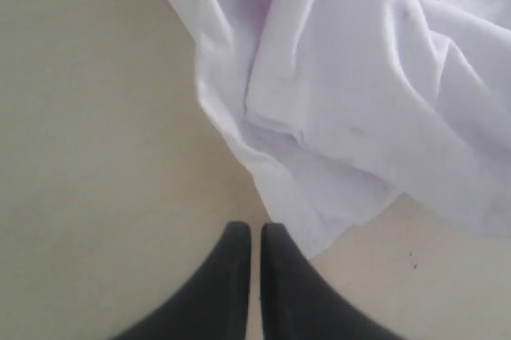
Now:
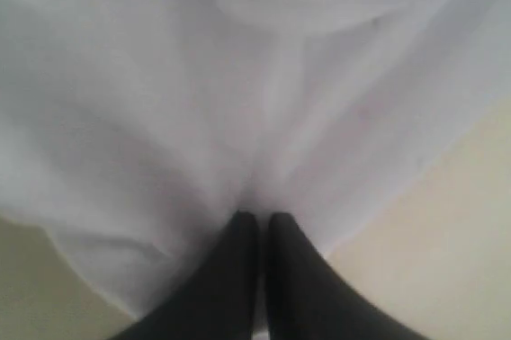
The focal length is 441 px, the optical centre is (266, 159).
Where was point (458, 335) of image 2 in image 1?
out of view
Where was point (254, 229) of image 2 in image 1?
on the gripper
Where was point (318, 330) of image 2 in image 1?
on the gripper
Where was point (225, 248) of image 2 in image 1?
on the gripper
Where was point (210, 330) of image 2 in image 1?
on the gripper
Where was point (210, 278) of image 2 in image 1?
on the gripper
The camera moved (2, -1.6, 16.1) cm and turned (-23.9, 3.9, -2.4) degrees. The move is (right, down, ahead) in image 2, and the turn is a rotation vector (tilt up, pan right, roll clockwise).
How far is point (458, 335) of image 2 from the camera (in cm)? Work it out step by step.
Match in image 1: out of view, so can't triangulate
Estimated depth ≈ 18.4 cm
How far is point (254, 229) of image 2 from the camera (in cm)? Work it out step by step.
Match in image 1: it moves with the camera, so can't triangulate
Estimated depth ≈ 11.7 cm
